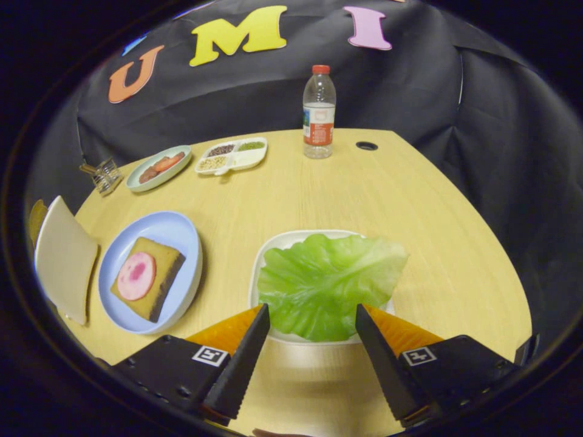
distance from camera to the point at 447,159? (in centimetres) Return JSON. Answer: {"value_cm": 60.7}
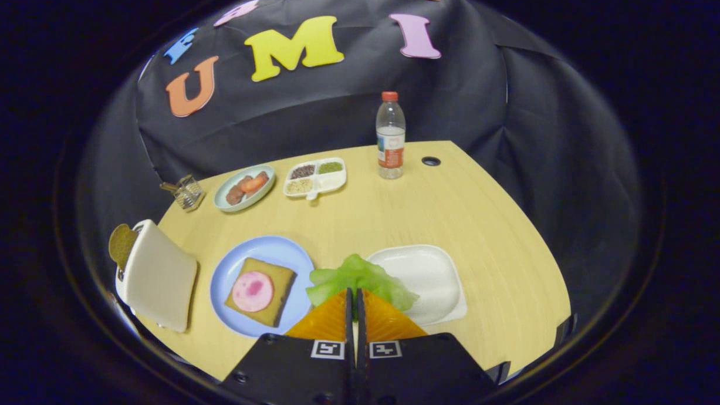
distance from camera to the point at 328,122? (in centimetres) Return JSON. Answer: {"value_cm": 65.2}
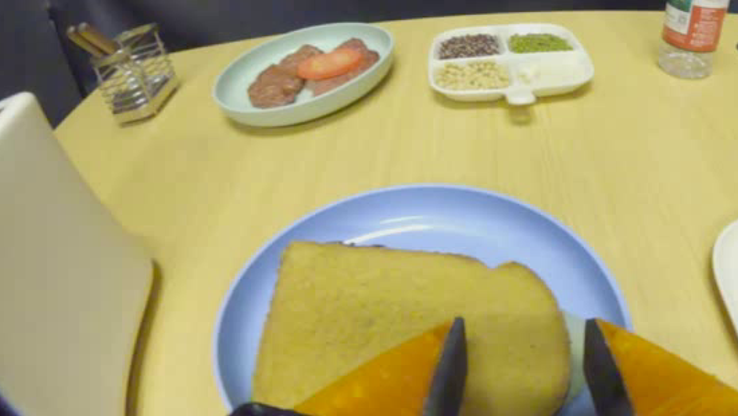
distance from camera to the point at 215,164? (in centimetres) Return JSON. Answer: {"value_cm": 38.8}
